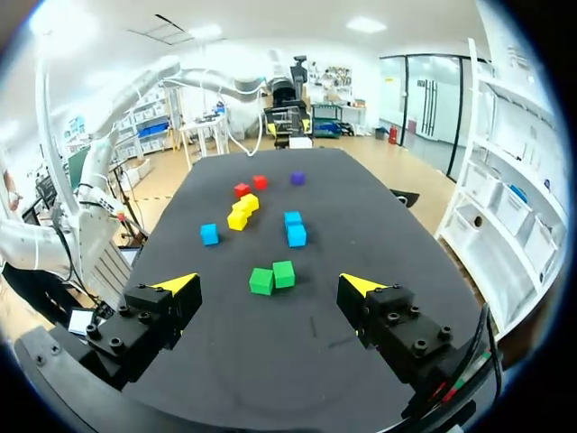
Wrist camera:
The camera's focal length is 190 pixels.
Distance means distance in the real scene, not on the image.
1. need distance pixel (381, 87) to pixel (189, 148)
About 16.8 feet apart.
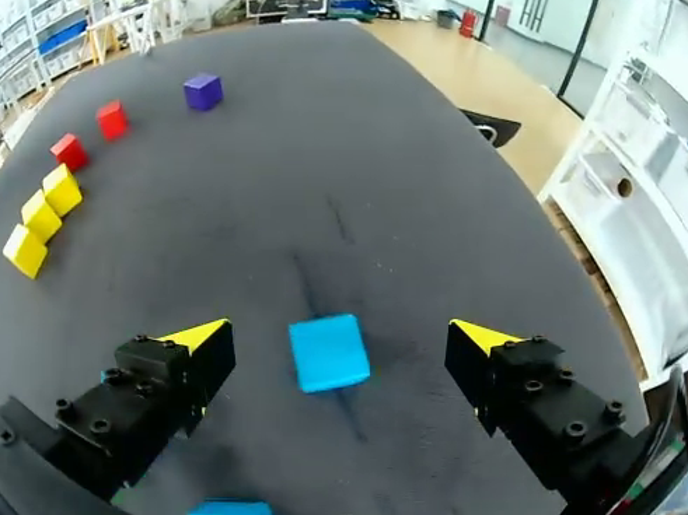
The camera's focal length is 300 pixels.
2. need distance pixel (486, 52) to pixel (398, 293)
About 13.2 feet apart.
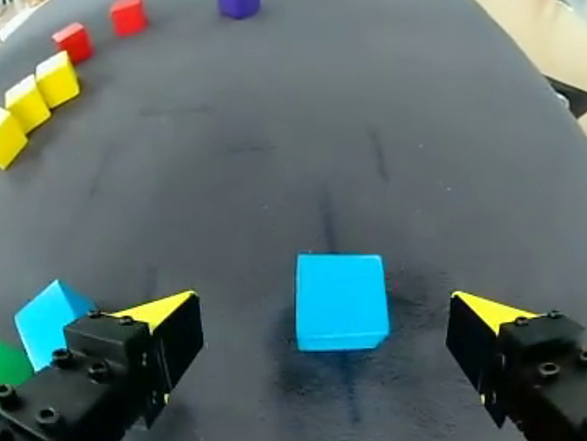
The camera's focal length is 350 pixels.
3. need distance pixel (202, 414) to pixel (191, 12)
About 1.1 feet apart.
